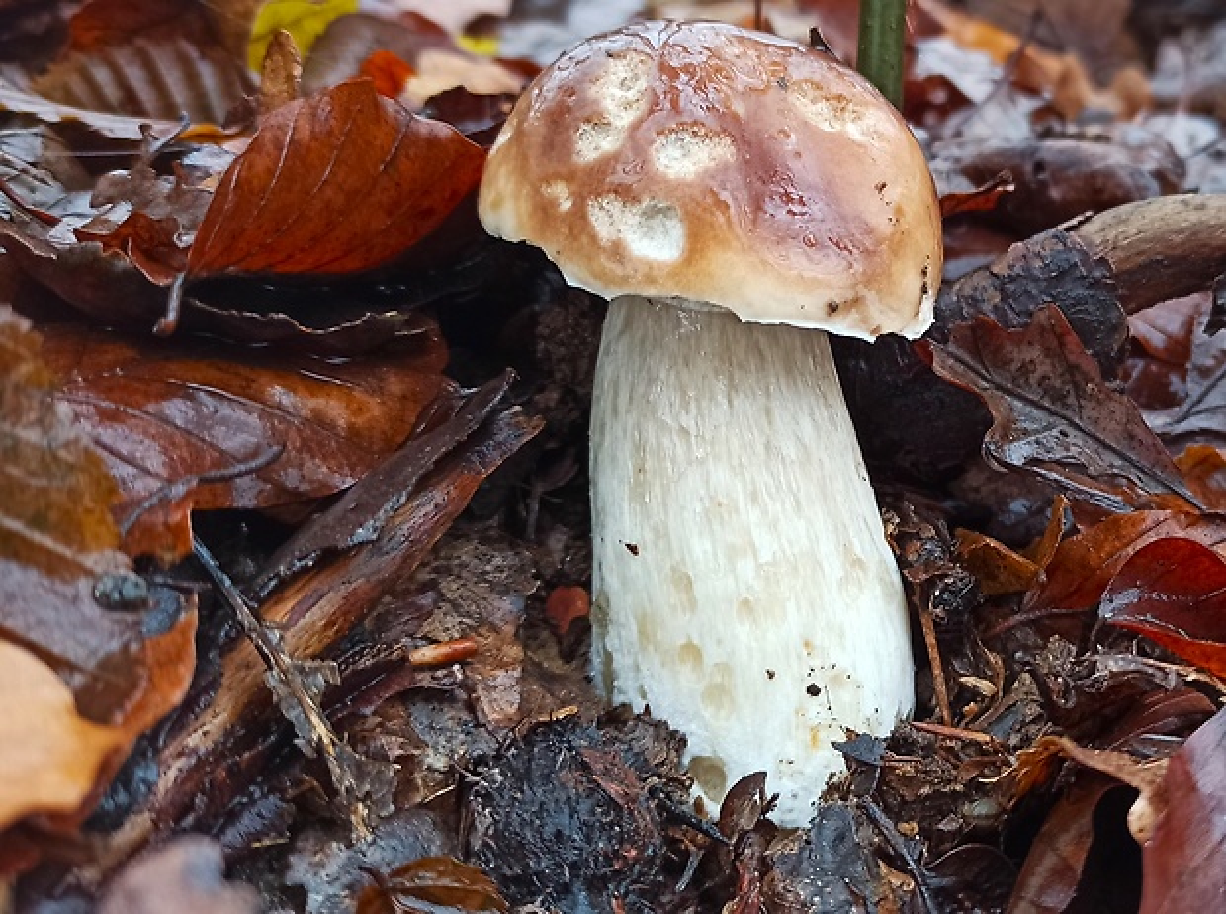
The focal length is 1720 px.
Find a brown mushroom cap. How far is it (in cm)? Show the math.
Pixel: (720, 181)
Endpoints: (507, 125), (938, 236)
Span in the image = sqrt((938 - 507)^2 + (236 - 125)^2) = 445 px
Physical span: about 6.3 cm
Depth = focal length * physical span / span in the image = 1720 * 6.3 / 445 = 24.4 cm
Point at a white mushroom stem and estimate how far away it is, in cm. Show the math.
Pixel: (738, 550)
Endpoints: (675, 301), (805, 820)
Span in the image = sqrt((805 - 675)^2 + (820 - 301)^2) = 535 px
Physical span: about 8.5 cm
Depth = focal length * physical span / span in the image = 1720 * 8.5 / 535 = 27.3 cm
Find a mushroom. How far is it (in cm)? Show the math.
Pixel: (734, 378)
Endpoints: (693, 22), (782, 823)
Span in the image = sqrt((782 - 693)^2 + (823 - 22)^2) = 806 px
Physical span: about 12.6 cm
Depth = focal length * physical span / span in the image = 1720 * 12.6 / 806 = 26.9 cm
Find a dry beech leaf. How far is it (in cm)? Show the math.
Pixel: (238, 418)
Endpoints: (80, 418), (436, 394)
Span in the image = sqrt((436 - 80)^2 + (418 - 394)^2) = 357 px
Physical span: about 5.2 cm
Depth = focal length * physical span / span in the image = 1720 * 5.2 / 357 = 25.1 cm
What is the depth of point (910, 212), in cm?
25.0
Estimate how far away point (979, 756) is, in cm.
26.3
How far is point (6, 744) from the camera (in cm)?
19.5
